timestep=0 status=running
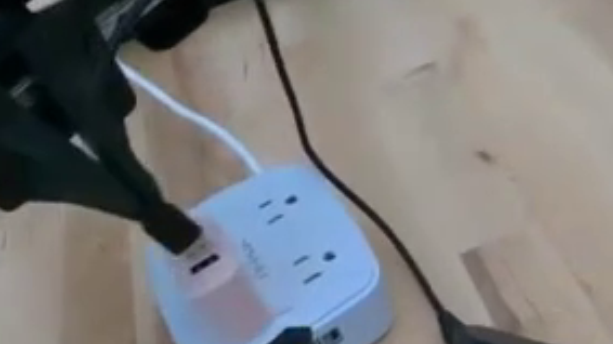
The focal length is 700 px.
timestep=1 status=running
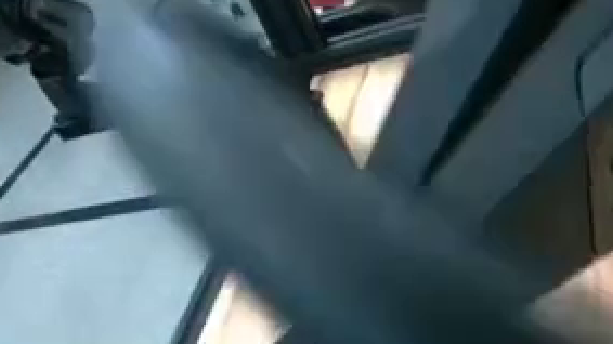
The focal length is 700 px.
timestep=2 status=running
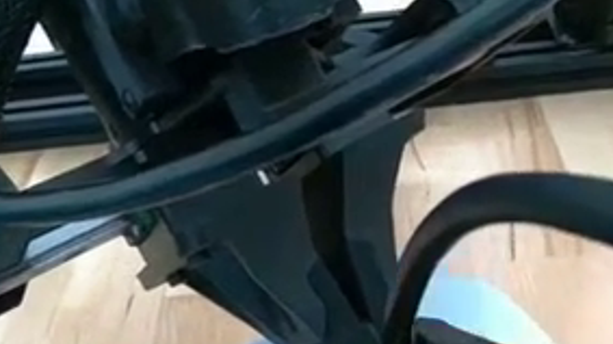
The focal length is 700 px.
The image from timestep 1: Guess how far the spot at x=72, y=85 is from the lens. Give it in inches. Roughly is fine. 26 inches.
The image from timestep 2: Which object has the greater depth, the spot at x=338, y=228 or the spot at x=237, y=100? The spot at x=338, y=228.
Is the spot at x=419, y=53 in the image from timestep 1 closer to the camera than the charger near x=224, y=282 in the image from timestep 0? Yes.
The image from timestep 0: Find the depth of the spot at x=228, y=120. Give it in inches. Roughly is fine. 19 inches.
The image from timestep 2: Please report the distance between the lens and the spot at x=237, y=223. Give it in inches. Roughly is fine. 6 inches.
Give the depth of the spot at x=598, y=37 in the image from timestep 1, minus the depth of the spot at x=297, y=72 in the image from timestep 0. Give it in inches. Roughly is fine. -17 inches.
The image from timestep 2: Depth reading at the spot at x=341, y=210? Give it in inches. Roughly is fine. 6 inches.
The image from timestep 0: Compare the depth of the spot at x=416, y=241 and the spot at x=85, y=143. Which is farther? The spot at x=416, y=241.
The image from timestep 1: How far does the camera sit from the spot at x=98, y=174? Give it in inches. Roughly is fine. 94 inches.
